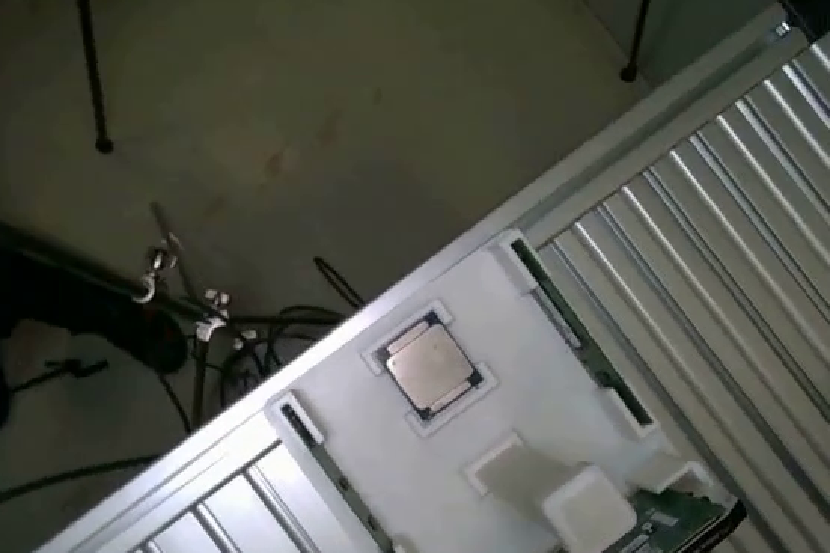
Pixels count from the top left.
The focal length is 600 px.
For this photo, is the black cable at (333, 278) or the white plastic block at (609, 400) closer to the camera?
It's the white plastic block.
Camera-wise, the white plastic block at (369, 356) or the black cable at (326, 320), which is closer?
The white plastic block, it seems.
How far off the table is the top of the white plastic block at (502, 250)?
Its top is 32 millimeters up.
